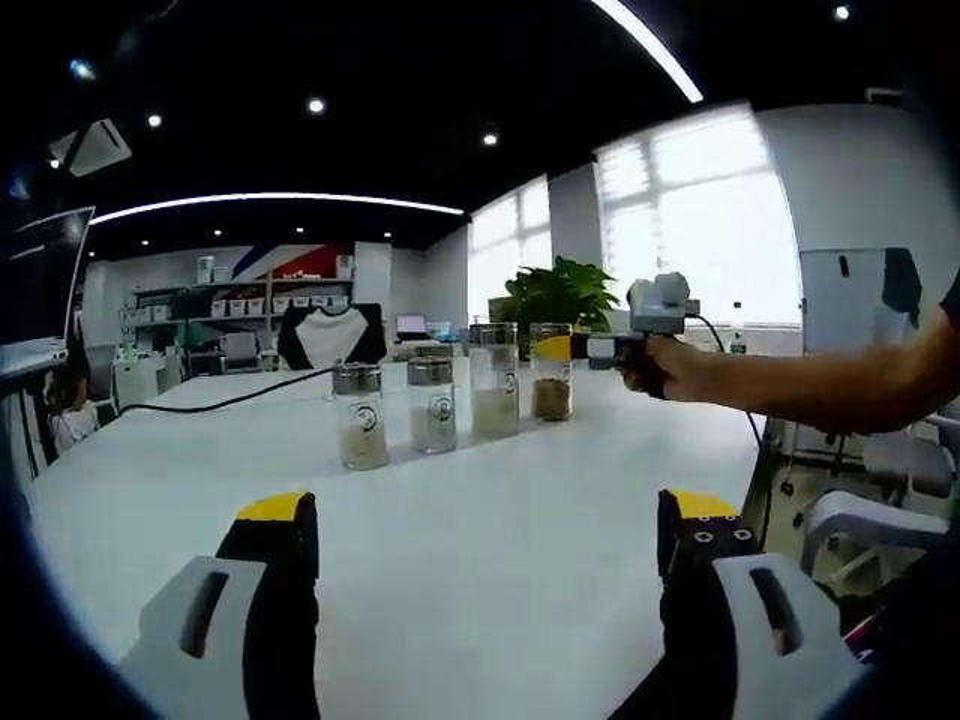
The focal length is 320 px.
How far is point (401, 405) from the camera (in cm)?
48.4
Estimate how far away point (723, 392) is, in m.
0.265
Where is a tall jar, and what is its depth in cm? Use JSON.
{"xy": [357, 381], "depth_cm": 23.9}
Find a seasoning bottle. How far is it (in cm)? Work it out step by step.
Position in the image: (428, 374)
Edges: (410, 406), (453, 404)
Size in pixels = √((453 - 410)² + (406 - 404)²) = 43 px
Real size ≈ 4.1 cm
Depth = focal length × real size / size in pixels = 320 × 4.1 / 43 = 30.5 cm
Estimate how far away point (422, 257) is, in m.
5.596
